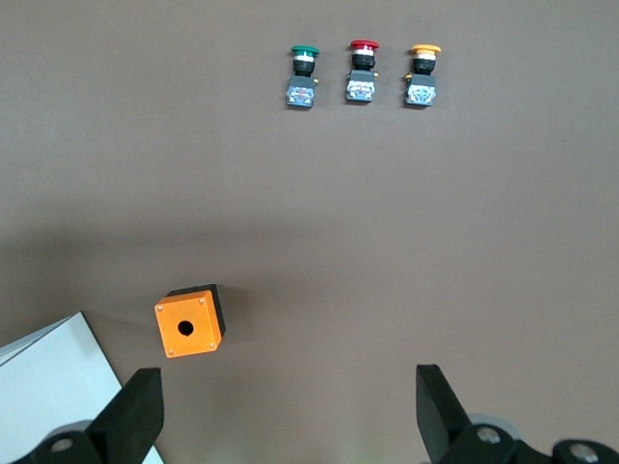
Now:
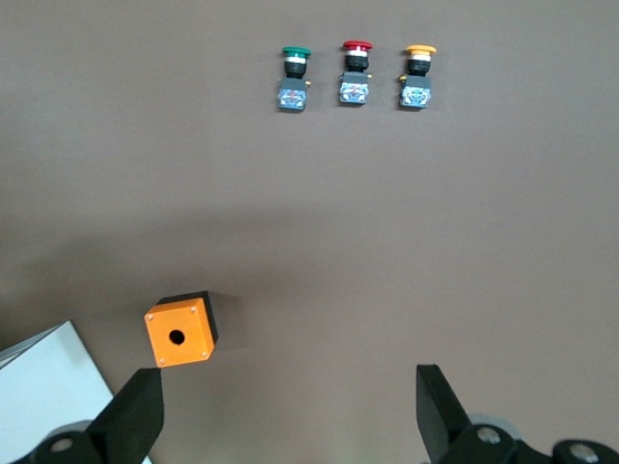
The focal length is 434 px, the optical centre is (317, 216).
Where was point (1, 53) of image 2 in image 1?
[20, 51]
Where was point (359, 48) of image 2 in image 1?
[366, 47]
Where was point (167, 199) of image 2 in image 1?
[177, 194]
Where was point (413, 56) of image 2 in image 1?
[419, 55]
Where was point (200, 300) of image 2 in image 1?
[208, 292]
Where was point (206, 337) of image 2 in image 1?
[214, 328]
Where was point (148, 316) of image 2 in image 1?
[157, 307]
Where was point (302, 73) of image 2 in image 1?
[310, 71]
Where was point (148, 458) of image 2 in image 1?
[154, 452]
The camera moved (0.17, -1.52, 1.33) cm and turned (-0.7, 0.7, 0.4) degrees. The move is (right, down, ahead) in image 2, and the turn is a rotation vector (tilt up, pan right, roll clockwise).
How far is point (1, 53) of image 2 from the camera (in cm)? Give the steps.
Same point in image 1: (20, 51)
Lens distortion: small
Corrected for the turn = (20, 51) rotated by (0.7, -0.7, -0.4) degrees = (10, 46)
Parallax in x = 10 − 1 = 9 px, too small to triangulate
Depth ≈ 57.6 cm
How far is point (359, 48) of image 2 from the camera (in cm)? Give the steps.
Same point in image 1: (366, 47)
Lens distortion: small
Corrected for the turn = (366, 47) rotated by (0.7, -0.7, -0.4) degrees = (360, 41)
Parallax in y = 41 − 48 = -7 px, too small to triangulate
Depth ≈ 55.1 cm
